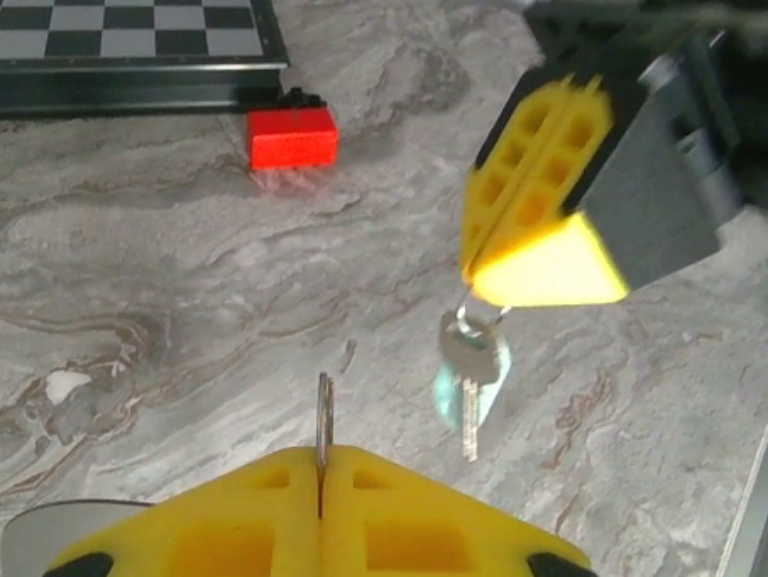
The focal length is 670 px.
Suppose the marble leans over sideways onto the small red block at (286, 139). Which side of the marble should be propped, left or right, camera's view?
right
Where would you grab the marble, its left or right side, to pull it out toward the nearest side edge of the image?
left
